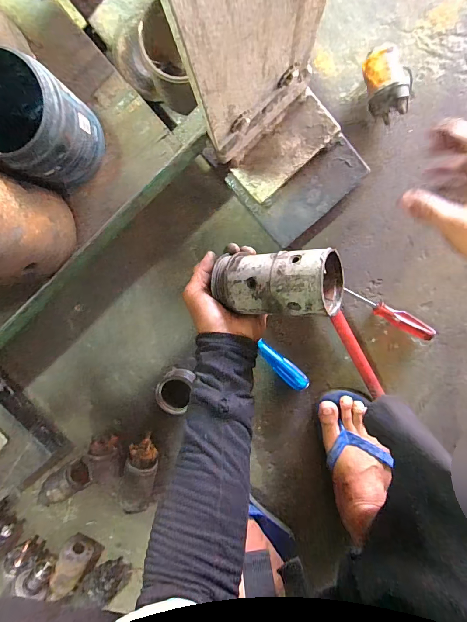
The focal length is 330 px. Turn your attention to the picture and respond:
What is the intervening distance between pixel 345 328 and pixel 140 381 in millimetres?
337

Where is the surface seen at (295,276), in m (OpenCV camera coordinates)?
(0.059, -0.033, 0.309)

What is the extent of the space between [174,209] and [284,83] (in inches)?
8.75

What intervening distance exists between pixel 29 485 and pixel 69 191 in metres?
0.55

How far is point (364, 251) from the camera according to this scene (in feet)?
1.60

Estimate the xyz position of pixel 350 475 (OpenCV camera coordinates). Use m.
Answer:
(0.173, 0.243, 0.484)

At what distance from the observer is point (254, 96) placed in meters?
0.33

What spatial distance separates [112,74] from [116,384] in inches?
16.96

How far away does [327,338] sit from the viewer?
0.51 meters

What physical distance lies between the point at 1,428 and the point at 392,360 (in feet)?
2.06

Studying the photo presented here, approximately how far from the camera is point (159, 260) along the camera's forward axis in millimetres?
509

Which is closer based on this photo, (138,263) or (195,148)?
(195,148)

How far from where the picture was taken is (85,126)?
320 millimetres

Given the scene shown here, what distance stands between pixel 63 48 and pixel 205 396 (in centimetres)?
40.0

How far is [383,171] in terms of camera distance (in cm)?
46.4

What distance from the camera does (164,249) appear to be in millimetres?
505

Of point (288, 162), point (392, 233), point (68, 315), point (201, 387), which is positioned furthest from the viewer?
point (68, 315)

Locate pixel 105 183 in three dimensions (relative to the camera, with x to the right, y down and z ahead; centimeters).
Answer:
(-14.5, -14.5, 37.0)

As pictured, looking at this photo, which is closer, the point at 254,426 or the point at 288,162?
the point at 288,162

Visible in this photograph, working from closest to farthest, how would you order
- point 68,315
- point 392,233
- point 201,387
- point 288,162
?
point 201,387 < point 288,162 < point 392,233 < point 68,315

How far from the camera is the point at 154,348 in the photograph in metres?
0.53

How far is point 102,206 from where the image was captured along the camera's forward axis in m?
0.37

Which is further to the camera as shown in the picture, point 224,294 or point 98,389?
point 98,389
